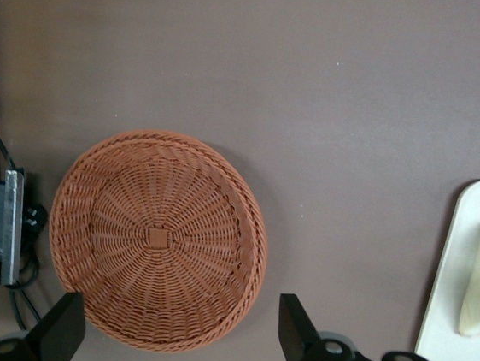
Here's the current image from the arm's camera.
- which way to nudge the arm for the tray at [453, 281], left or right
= right
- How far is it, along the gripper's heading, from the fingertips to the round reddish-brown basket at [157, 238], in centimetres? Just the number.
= 30.0
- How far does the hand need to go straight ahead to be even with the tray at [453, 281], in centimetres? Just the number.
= 23.5
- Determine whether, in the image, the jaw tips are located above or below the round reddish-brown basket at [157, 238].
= below
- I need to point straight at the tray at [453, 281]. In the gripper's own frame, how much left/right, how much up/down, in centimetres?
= right by 32.1, down by 10.2
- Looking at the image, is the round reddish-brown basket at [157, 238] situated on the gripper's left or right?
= left
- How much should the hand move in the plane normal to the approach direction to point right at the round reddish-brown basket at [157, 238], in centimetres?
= left by 5.9, down by 6.5
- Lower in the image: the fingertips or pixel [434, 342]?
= pixel [434, 342]
